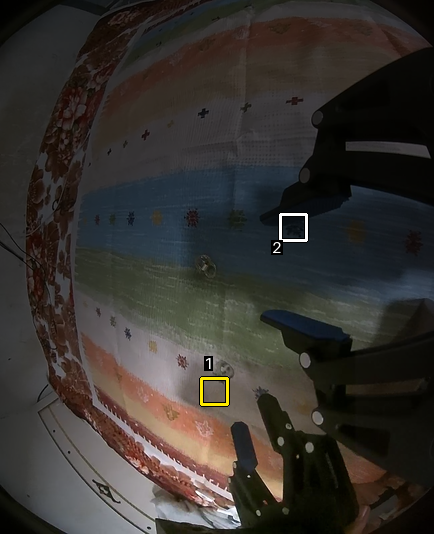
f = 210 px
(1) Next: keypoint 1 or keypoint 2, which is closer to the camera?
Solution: Keypoint 2.
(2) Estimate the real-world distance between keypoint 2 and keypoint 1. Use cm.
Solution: Approx. 22.7 centimeters.
